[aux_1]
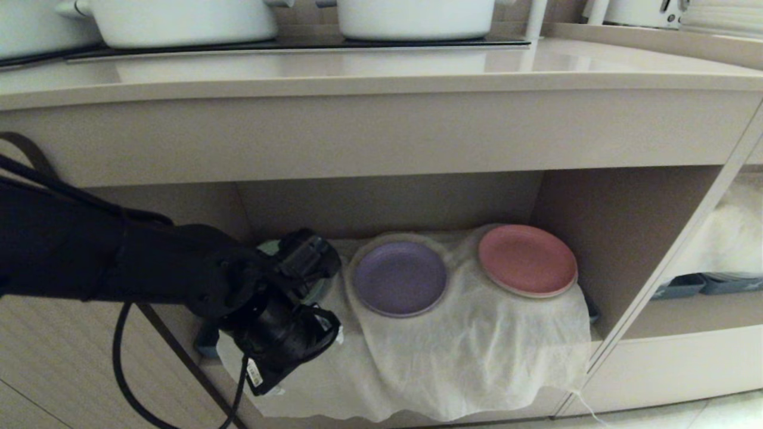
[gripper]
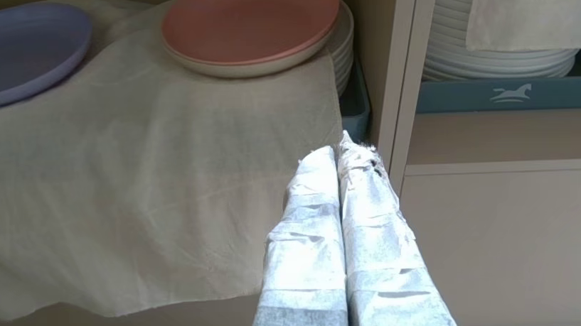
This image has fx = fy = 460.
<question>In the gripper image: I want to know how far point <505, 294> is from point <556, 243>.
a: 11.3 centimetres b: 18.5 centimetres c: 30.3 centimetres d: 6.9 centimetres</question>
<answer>a</answer>
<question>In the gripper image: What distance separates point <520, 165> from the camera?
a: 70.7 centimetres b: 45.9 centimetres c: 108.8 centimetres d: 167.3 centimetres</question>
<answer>b</answer>
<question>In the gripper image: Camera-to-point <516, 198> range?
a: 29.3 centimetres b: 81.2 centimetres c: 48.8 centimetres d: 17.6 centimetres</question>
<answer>c</answer>
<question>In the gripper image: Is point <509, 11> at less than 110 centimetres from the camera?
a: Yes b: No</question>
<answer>a</answer>
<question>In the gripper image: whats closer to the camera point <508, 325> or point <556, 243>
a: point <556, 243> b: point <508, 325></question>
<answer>a</answer>
